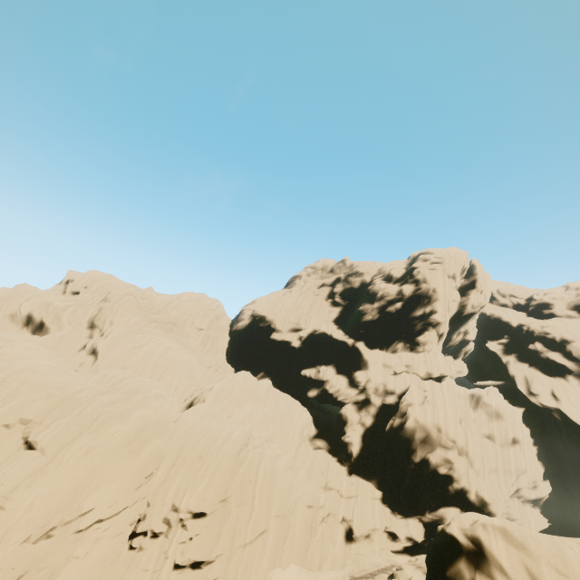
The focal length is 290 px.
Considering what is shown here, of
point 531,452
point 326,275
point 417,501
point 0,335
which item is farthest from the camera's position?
point 326,275

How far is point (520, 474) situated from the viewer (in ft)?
106

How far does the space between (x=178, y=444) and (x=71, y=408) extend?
817cm

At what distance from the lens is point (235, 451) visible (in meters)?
23.4

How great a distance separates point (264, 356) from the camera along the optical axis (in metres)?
48.6

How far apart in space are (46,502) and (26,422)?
598 centimetres

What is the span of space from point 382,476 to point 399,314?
19.8 m

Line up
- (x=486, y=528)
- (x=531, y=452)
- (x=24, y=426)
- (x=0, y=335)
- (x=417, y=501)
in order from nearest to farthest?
(x=486, y=528), (x=24, y=426), (x=0, y=335), (x=417, y=501), (x=531, y=452)

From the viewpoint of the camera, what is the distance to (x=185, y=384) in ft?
118

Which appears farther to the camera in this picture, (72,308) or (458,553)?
(72,308)

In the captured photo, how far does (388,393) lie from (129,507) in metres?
27.1

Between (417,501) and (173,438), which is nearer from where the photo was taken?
(173,438)

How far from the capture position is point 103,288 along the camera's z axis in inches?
1820

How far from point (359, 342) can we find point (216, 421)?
2234 cm

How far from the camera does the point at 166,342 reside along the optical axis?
3525 cm

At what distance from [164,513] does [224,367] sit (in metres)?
27.4

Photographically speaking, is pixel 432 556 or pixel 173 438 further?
pixel 173 438

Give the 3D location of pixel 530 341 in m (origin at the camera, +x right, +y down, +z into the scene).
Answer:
(39.64, 8.44, 47.78)

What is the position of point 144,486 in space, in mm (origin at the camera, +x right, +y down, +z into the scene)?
(-9882, 13330, 19703)

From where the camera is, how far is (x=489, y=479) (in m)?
31.7

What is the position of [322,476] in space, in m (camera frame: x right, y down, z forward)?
(3.45, 20.00, 31.14)

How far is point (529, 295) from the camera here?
5972 cm

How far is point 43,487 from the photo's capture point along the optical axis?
1538 centimetres
